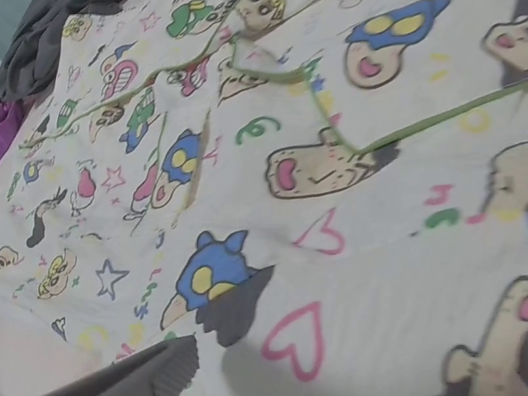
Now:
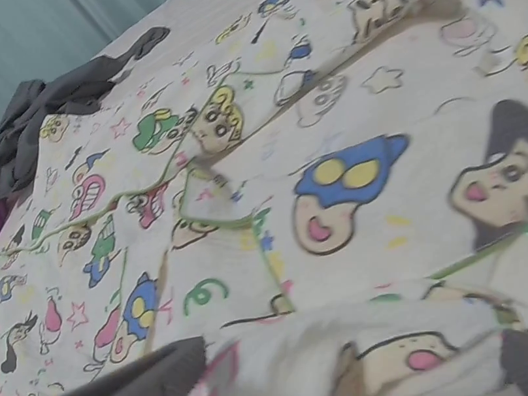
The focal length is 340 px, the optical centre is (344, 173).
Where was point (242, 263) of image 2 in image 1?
[292, 104]
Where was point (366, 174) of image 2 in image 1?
[413, 24]
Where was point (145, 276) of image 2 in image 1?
[187, 131]
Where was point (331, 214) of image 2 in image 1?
[381, 54]
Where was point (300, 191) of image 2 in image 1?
[351, 40]
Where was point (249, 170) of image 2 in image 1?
[292, 41]
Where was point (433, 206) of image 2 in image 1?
[469, 48]
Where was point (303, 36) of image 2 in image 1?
out of view
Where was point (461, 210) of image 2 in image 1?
[492, 53]
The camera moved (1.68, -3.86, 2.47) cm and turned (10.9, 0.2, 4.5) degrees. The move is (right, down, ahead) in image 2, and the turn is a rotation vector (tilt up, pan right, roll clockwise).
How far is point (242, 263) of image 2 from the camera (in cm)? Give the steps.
In image 1: (292, 104)
Lens distortion: small
With the camera's turn undone = (292, 104) rotated by (-10.9, -0.2, -4.5) degrees = (289, 174)
Parallax in y = 174 - 263 = -89 px
Pixels from centre = 174 - 173 = 1 px
Depth = (focal length * move down - pixels from centre * move ahead) / parallax = (340 * (-3.86) - 1 * 2.47) / (-89) = (-1312.4 - 2.47) / (-89) = -1314.87 / (-89) = 14.8 cm
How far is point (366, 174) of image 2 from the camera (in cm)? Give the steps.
In image 1: (413, 24)
Lens distortion: too large to triangulate
Depth by eye: about 12.2 cm
